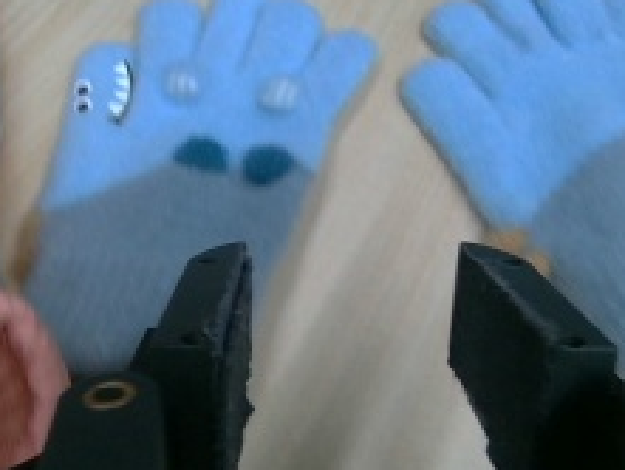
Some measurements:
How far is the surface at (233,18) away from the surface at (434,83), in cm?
About 6.6 cm.

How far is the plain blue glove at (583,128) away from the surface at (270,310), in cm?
About 10.0 cm.

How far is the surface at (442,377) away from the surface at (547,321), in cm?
About 7.9 cm.

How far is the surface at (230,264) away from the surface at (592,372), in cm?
About 5.3 cm.

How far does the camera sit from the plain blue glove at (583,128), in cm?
About 17.2 cm.

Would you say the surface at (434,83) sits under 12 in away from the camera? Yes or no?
Yes.

